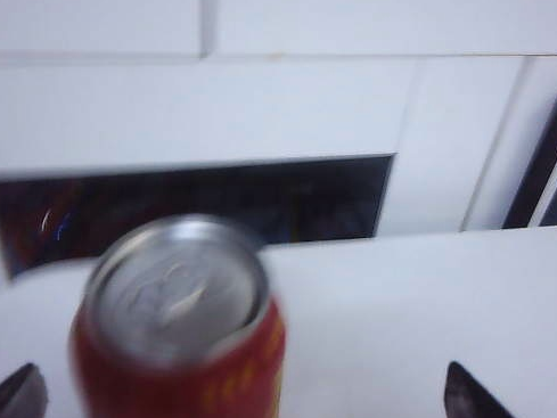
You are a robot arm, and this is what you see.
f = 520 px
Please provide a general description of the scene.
A red drink can with yellow markings and a silver top stands on a white surface, slightly blurred. Behind it are white panels and a dark, glossy rectangular area. Dark gripper tips are visible at the lower left and lower right edges.
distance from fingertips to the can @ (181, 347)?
4.5 centimeters
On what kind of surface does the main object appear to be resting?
A plain white surface.
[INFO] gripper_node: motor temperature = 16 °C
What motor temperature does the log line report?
The log line reports a motor temperature of 16 °C.
